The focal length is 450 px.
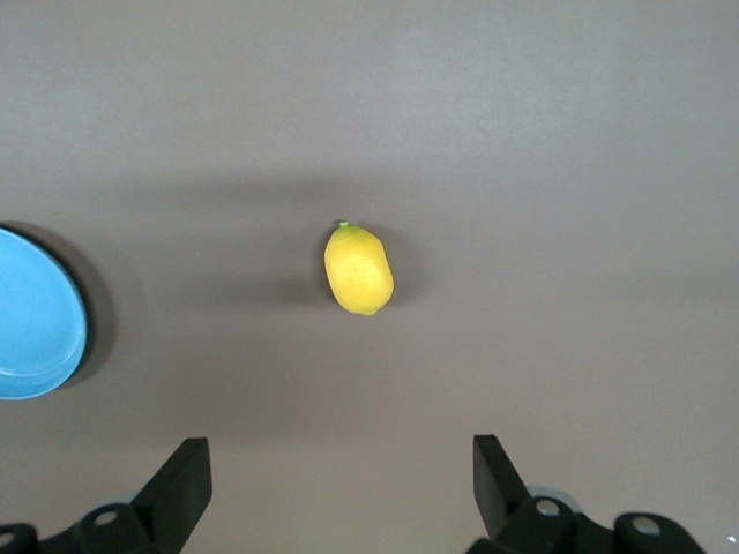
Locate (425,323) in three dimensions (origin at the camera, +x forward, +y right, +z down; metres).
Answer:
(0.479, 0.057, 0.048)

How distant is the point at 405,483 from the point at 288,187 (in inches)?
14.70

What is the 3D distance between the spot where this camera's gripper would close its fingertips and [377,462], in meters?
0.402

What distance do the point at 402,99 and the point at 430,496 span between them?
456 mm

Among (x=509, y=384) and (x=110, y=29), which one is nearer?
(x=110, y=29)

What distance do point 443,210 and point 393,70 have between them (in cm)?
13.8

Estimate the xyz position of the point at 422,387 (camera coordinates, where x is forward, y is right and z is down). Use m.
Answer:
(0.501, 0.056, 0.122)

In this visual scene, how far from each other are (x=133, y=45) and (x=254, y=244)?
211mm

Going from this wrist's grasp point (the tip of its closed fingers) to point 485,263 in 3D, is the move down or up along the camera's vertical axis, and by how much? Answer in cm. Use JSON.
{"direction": "up", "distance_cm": 7.5}

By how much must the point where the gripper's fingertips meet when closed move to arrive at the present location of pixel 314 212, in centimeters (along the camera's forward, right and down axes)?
(28.4, -4.7, -12.6)

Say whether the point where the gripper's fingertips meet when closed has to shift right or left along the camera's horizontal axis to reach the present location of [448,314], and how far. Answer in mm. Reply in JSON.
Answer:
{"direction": "right", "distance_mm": 92}

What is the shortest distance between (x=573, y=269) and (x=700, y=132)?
16.9cm

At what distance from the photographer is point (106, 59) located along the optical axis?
411mm

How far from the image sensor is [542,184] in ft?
1.420

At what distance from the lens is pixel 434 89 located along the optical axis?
16.19 inches

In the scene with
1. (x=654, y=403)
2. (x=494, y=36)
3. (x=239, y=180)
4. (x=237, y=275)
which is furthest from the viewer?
(x=654, y=403)

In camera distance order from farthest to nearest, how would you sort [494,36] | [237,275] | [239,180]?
1. [237,275]
2. [239,180]
3. [494,36]

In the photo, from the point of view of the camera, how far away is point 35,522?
57.4 centimetres

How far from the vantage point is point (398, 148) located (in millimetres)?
427

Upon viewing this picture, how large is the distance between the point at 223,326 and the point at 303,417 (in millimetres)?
140

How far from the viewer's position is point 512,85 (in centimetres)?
40.8

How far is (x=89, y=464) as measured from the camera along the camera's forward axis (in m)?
0.546

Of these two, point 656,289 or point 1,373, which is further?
point 1,373

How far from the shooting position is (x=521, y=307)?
47.1cm

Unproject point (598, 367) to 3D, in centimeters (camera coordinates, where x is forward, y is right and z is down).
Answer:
(48.8, 24.9, 9.8)

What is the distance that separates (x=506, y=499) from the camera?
0.114 m

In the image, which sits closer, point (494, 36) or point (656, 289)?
point (494, 36)
